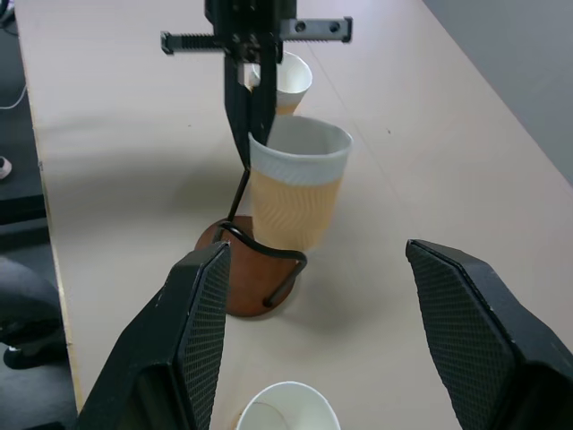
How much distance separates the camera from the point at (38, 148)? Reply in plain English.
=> Looking through the camera, the point at (38, 148) is about 0.353 m away.
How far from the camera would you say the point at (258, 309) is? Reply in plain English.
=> Looking through the camera, the point at (258, 309) is about 0.337 m away.
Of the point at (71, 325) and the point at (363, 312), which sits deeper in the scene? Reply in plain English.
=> In this photo, of the point at (71, 325) and the point at (363, 312), the more distant one is the point at (363, 312).
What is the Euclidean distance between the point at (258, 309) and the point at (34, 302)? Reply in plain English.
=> The direct distance between the point at (258, 309) and the point at (34, 302) works out to 0.455 m.
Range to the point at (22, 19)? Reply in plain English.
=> The point at (22, 19) is at a depth of 0.423 m.
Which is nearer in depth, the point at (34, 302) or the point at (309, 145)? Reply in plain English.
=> Comparing the point at (34, 302) and the point at (309, 145), the smaller distance from the camera belongs to the point at (309, 145).
